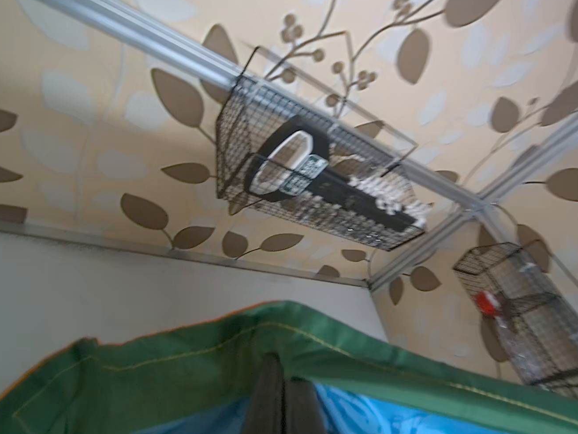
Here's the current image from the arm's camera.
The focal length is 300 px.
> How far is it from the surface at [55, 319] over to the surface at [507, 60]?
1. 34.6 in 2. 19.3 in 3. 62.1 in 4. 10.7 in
1.
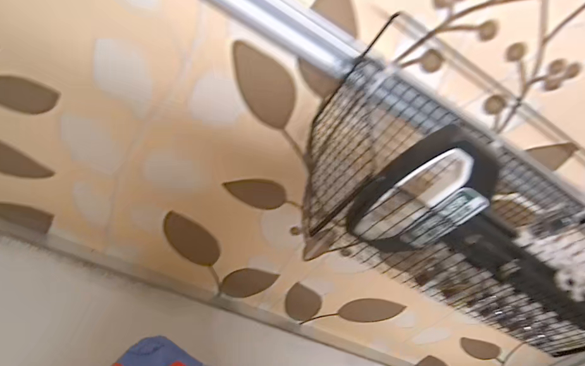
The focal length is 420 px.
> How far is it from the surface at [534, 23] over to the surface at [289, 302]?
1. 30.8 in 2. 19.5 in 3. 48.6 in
2.
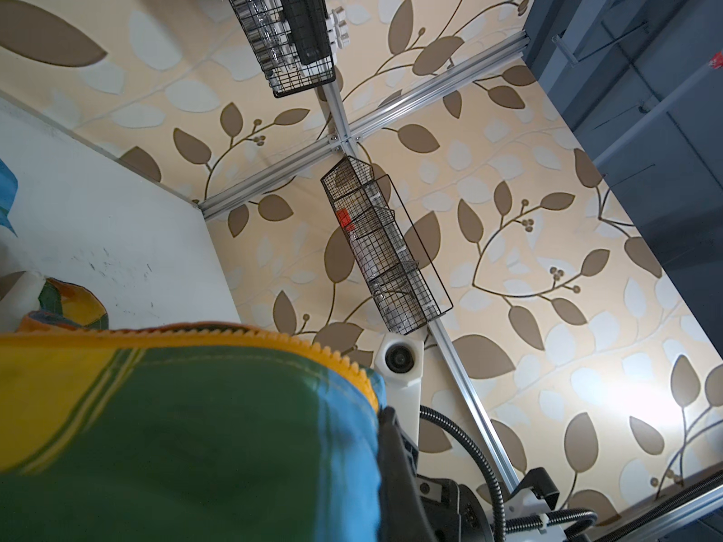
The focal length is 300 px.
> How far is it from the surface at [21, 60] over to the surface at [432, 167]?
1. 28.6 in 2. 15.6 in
1.
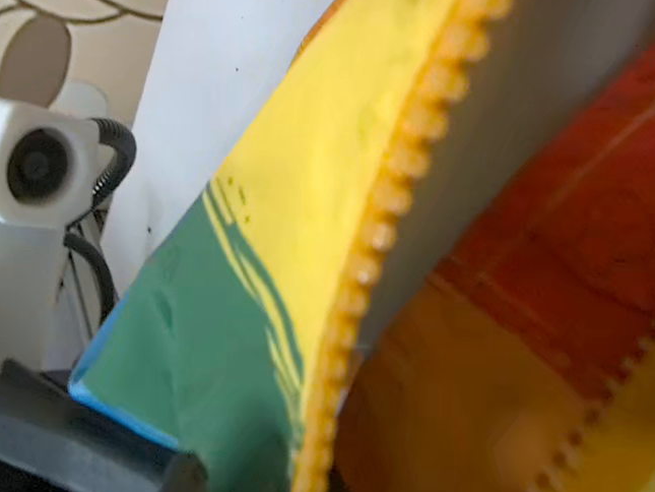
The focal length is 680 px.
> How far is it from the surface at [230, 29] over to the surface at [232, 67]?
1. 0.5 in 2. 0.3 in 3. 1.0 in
3.
